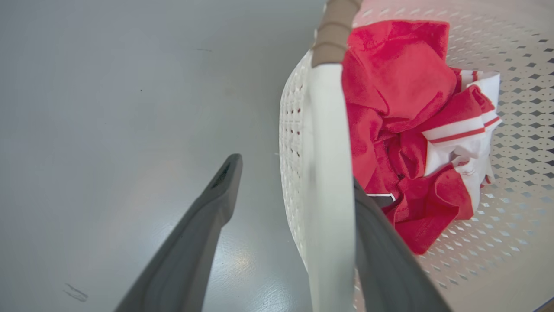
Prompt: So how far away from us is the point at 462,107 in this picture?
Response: About 13.9 cm

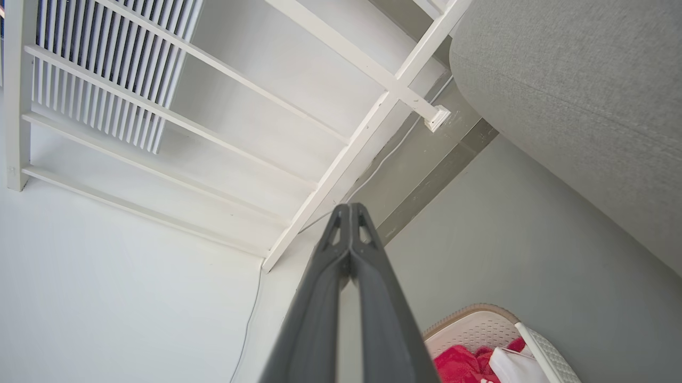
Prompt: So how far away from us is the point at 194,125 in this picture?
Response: About 70.9 cm

